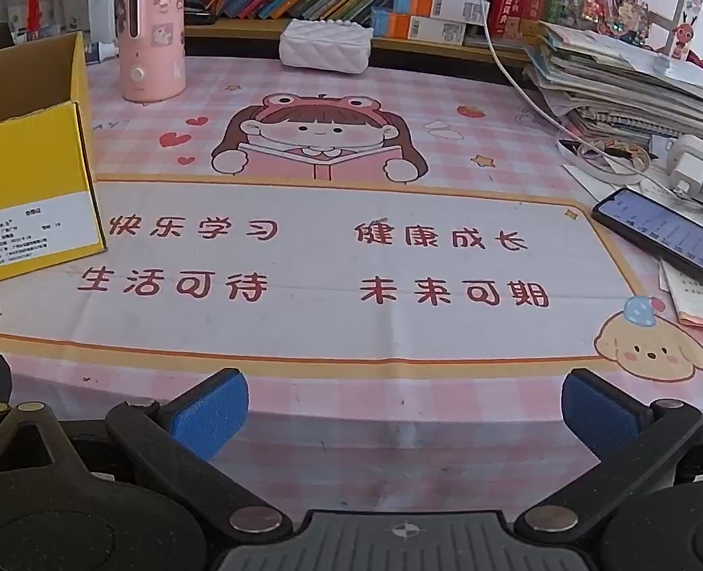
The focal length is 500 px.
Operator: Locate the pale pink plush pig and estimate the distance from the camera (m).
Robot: I don't see a pale pink plush pig.
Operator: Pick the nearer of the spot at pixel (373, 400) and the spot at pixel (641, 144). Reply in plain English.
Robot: Comparing the spot at pixel (373, 400) with the spot at pixel (641, 144), the nearer to the camera is the spot at pixel (373, 400).
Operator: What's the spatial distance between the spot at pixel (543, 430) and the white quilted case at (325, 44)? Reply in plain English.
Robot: The vector from the spot at pixel (543, 430) to the white quilted case at (325, 44) has a length of 0.54 m.
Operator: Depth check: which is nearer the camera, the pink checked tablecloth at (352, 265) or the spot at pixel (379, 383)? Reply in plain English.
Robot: Looking at the pink checked tablecloth at (352, 265) and the spot at pixel (379, 383), what sits nearer the lens is the spot at pixel (379, 383).
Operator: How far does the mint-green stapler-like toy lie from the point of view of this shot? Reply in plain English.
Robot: I don't see the mint-green stapler-like toy anywhere in the frame.
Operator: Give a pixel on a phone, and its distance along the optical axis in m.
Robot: (670, 238), 0.38 m
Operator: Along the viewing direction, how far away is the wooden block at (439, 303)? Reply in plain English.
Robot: I don't see the wooden block anywhere in the frame.
